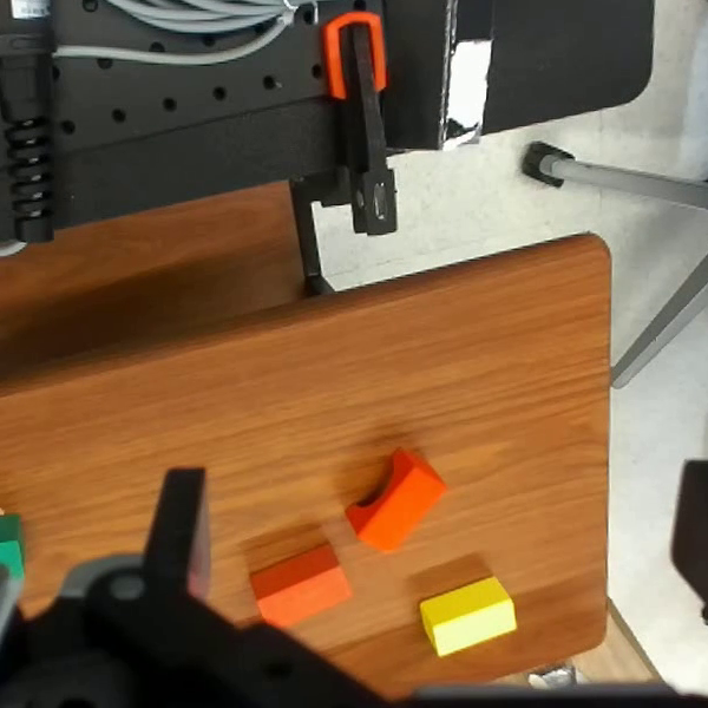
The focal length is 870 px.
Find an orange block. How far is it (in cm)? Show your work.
Position in the image: (386, 518)
Edges: (362, 541), (426, 463)
Span in pixels = sqrt((426 - 362)^2 + (541 - 463)^2) = 101 px
Real span: about 6.8 cm
Depth = focal length * real span / span in pixels = 870 * 6.8 / 101 = 58.6 cm
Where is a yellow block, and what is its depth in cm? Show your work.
Position in the image: (465, 615)
Edges: (427, 630), (511, 600)
Span in pixels = sqrt((511 - 427)^2 + (630 - 600)^2) = 89 px
Real span: about 6.4 cm
Depth = focal length * real span / span in pixels = 870 * 6.4 / 89 = 62.6 cm
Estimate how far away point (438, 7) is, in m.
0.427
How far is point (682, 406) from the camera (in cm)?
160.9
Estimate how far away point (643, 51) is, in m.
0.491
